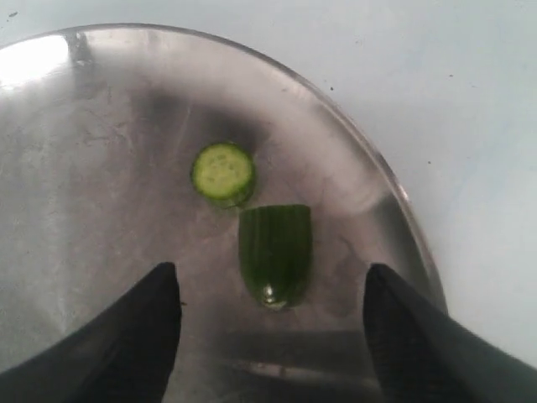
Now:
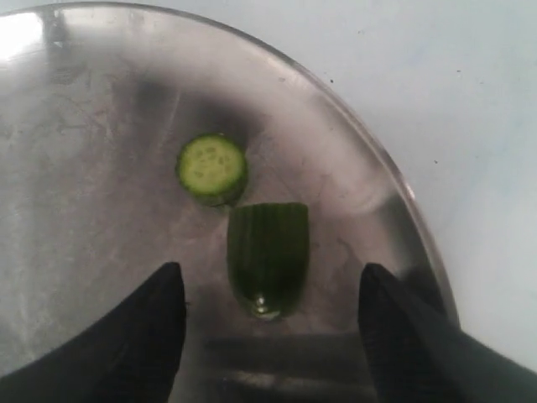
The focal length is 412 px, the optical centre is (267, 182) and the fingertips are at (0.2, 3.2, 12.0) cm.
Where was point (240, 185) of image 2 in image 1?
[249, 189]
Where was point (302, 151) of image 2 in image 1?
[305, 156]
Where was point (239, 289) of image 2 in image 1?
[250, 282]
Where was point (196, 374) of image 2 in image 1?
[212, 363]
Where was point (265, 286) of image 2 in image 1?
[273, 279]
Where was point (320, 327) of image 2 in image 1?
[324, 315]
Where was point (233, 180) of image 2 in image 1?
[242, 184]
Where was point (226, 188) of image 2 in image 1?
[236, 192]
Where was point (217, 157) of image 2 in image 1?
[228, 163]
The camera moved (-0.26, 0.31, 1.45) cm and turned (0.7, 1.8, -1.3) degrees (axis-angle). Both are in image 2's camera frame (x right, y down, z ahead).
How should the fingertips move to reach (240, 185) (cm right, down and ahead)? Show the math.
In image 1: (249, 189)
Lens distortion: small
With the camera's turn undone = (249, 189) rotated by (-0.7, -1.8, 1.3) degrees = (236, 193)
Disparity in y = 193 − 185 = 8 px, too small to triangulate
Estimated depth ≈ 13.8 cm
Right of the camera = (x − centre x) × depth ÷ focal length = (240 − 267) × 13.8 ÷ 412 = -0.9 cm
Down from the camera = (y − centre y) × depth ÷ focal length = (185 − 182) × 13.8 ÷ 412 = 0.1 cm
From the fingertips = (right, down, depth) − fingertips = (-0.9, 0.1, 13.8) − (0.2, 3.2, 12.0) = (-1.1, -3.1, 1.8) cm
Would the fingertips close on that exact spot? no
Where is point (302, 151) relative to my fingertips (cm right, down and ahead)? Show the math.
In image 1: (305, 156)
Lens distortion: small
With the camera's turn undone = (305, 156) rotated by (-0.7, -1.8, 1.3) degrees = (292, 162)
Disparity in y = 162 − 151 = 11 px
Pixels from centre = 162 − 182 = -20 px
Depth = (focal length × move down − pixels from centre × move ahead) ÷ disparity = (412 × 0.31 − (-20) × 1.45) ÷ 11 = (127.72 − (-29)) ÷ 11 = 156.72 ÷ 11 = 14.2 cm
Right of the camera = (x − centre x) × depth ÷ focal length = (302 − 267) × 14.2 ÷ 412 = 1.2 cm
Down from the camera = (y − centre y) × depth ÷ focal length = (151 − 182) × 14.2 ÷ 412 = -1.1 cm
From the fingertips = (right, down, depth) − fingertips = (1.2, -1.1, 14.2) − (0.2, 3.2, 12.0) = (1.0, -4.3, 2.2) cm
Would the fingertips close on that exact spot? no
